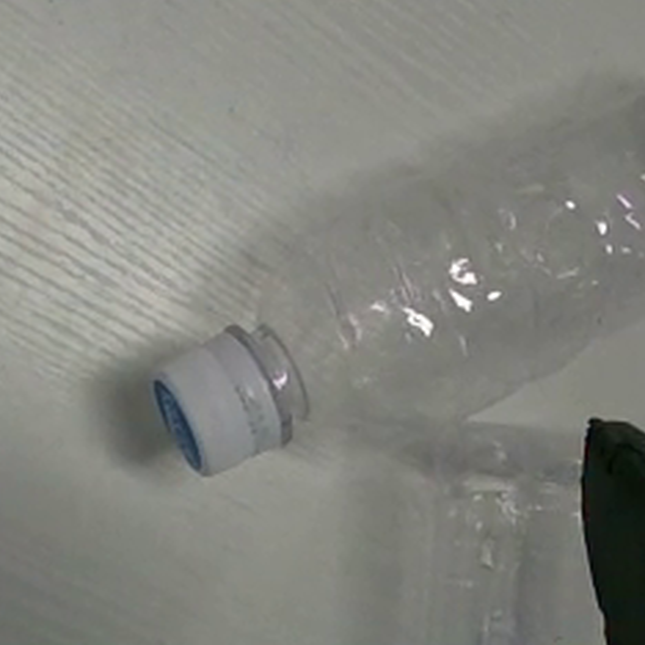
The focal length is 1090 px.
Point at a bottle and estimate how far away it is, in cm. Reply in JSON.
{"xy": [480, 271], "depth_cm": 26.6}
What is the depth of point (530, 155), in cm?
29.7
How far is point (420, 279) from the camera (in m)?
0.266
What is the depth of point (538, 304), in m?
0.277
